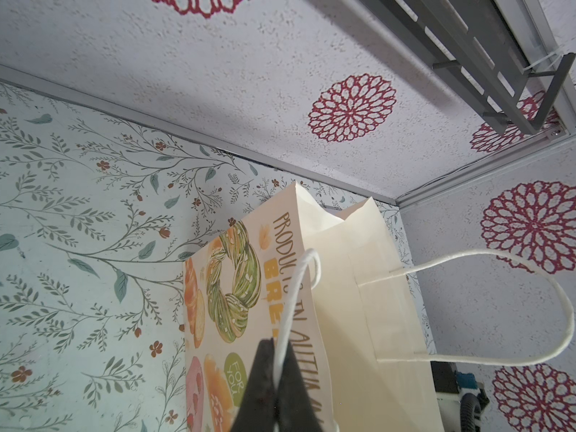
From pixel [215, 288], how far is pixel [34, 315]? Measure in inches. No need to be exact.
It comes to 8 inches.
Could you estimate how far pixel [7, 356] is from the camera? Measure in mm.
234 millimeters from the camera.
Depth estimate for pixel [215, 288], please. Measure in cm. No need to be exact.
Somewhere near 26 centimeters.
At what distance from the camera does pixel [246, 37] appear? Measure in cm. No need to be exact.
About 34 centimeters.
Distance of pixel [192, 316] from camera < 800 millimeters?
yes
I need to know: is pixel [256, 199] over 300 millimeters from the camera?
yes
